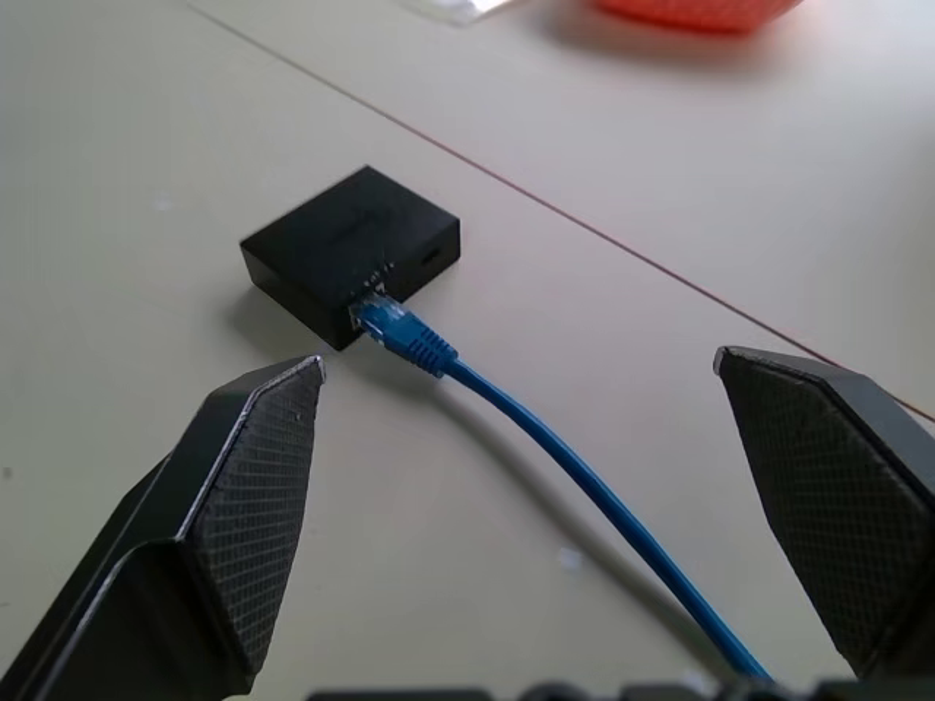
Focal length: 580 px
gripper opening for the small black box at 368,234 - 0.057 meters
lens-to-small black box at 368,234 distance - 0.182 meters
